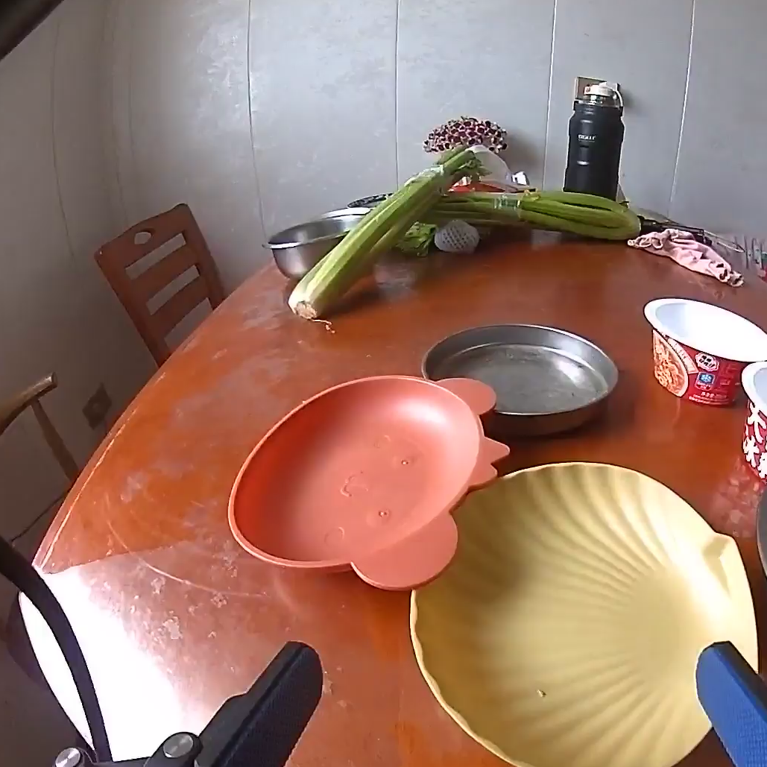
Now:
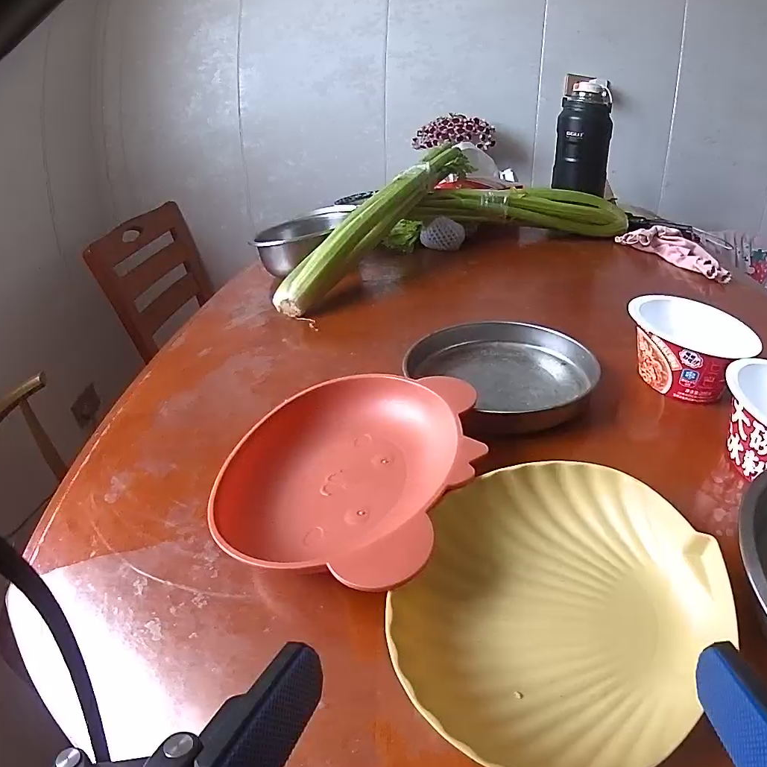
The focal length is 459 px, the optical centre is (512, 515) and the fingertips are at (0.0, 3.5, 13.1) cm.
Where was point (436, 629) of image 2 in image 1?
[460, 629]
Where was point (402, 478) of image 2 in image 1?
[423, 478]
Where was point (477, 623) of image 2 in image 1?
[501, 623]
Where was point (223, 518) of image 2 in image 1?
[243, 518]
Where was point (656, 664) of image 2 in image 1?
[676, 663]
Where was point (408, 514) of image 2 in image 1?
[430, 515]
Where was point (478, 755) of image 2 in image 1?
[504, 752]
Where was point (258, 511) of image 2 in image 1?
[278, 511]
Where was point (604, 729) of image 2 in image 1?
[625, 727]
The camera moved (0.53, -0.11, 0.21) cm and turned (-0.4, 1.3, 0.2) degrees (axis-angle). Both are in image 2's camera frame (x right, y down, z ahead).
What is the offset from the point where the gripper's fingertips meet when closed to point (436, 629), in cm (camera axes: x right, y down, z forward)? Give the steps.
Same point in image 1: (460, 629)
Lens distortion: too large to triangulate
Estimated depth ≈ 18.1 cm
Right of the camera ≈ -3.1 cm
Down from the camera ≈ 4.7 cm
Offset = (right, down, depth) - fingertips = (-3.1, 4.7, 18.1) - (0.0, 3.5, 13.1) = (-3.1, 1.2, 5.0) cm
Would closing now pinch that exact spot? no
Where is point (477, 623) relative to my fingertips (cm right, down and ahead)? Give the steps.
Same point in image 1: (501, 623)
Lens distortion: too large to triangulate
Estimated depth ≈ 19.1 cm
Right of the camera = (x - centre x) * depth / focal length = (477 - 512) * 19.1 / 459 = -1.5 cm
Down from the camera = (y - centre y) * depth / focal length = (623 - 515) * 19.1 / 459 = 4.5 cm
Offset = (right, down, depth) - fingertips = (-1.5, 4.5, 19.1) - (0.0, 3.5, 13.1) = (-1.5, 1.0, 6.0) cm
Would closing now pinch that exact spot? no
